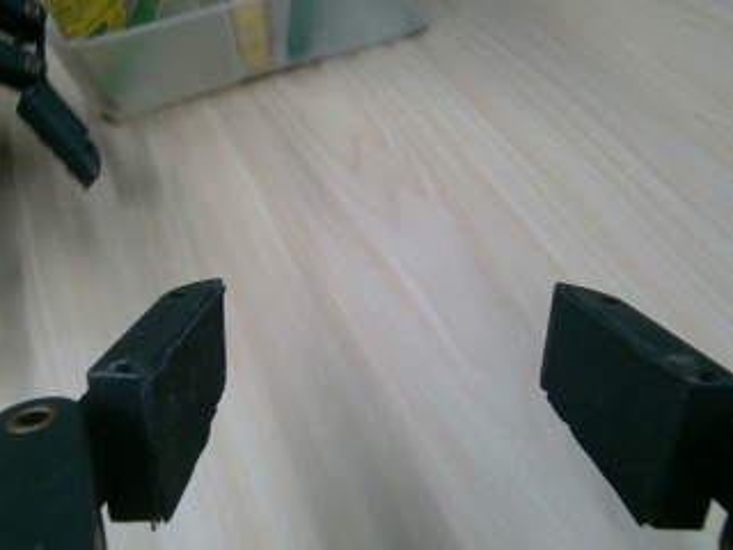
Let me know the depth of the bin at (198,56).
(A) 16.9 cm
(B) 11.2 cm
(C) 25.3 cm
Answer: (C)
Let me know the depth of pixel (594,402).
(A) 2.1 cm
(B) 4.2 cm
(C) 8.6 cm
Answer: (C)
Let me know the depth of pixel (621,331).
(A) 14.4 cm
(B) 8.0 cm
Answer: (B)
Let me know the depth of pixel (140,365).
(A) 6.5 cm
(B) 10.7 cm
(C) 4.0 cm
Answer: (A)
Let me know the depth of pixel (576,225).
(A) 13.9 cm
(B) 5.0 cm
(C) 23.2 cm
(D) 8.4 cm
Answer: (C)
Let me know the depth of pixel (172,163).
(A) 41.5 cm
(B) 68.5 cm
(C) 113.1 cm
(D) 25.1 cm
Answer: (D)
Which of pixel (35,271) or pixel (170,152) is the shorter distance from the camera?
(A) pixel (170,152)
(B) pixel (35,271)
Answer: (B)
